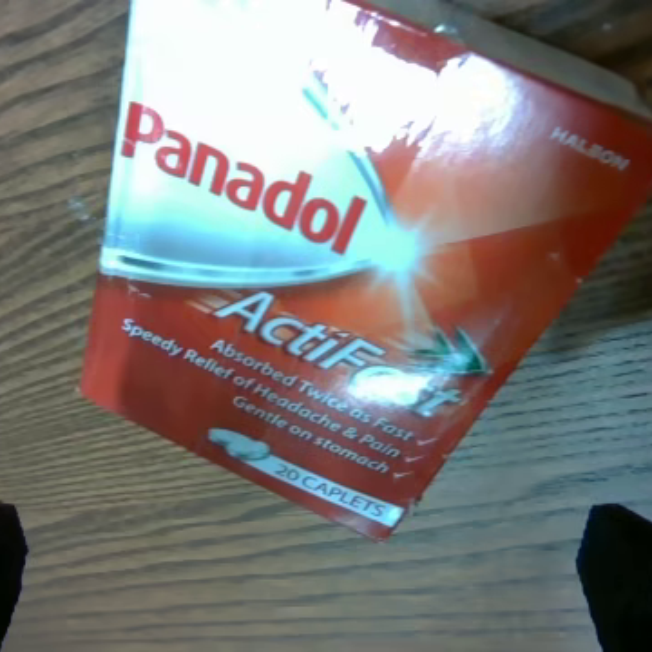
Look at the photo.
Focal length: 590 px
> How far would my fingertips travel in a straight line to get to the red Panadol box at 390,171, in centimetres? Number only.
5.9
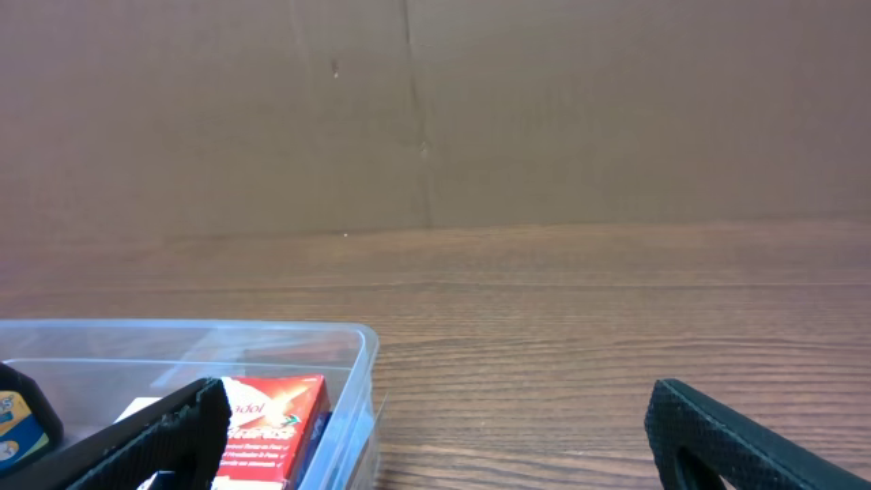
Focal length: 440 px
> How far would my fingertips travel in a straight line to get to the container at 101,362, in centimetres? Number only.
34.2
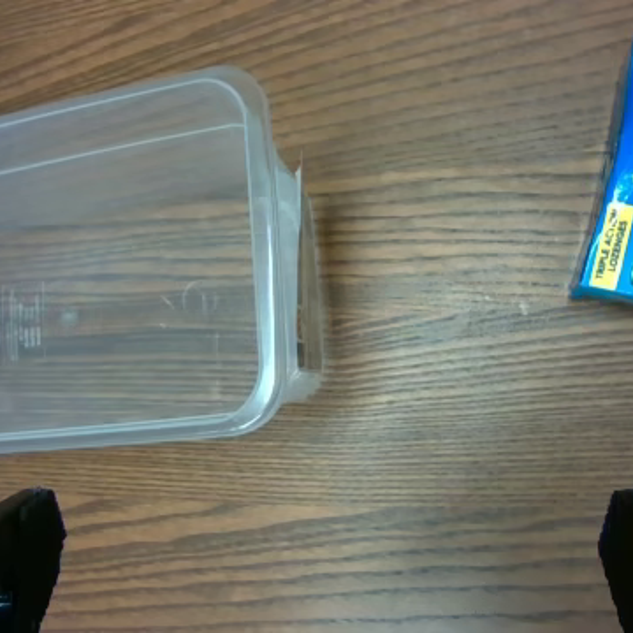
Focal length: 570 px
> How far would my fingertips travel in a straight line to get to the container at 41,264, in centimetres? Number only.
30.4
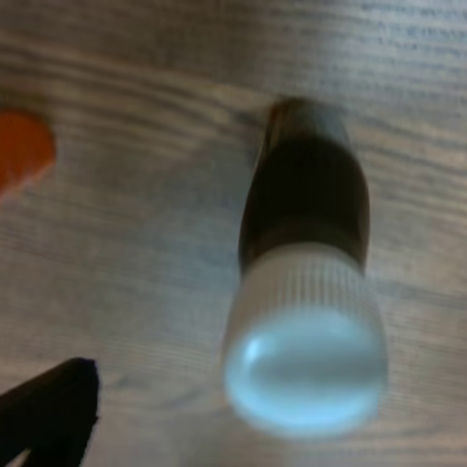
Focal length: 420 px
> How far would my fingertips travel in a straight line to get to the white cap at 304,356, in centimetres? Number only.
3.1
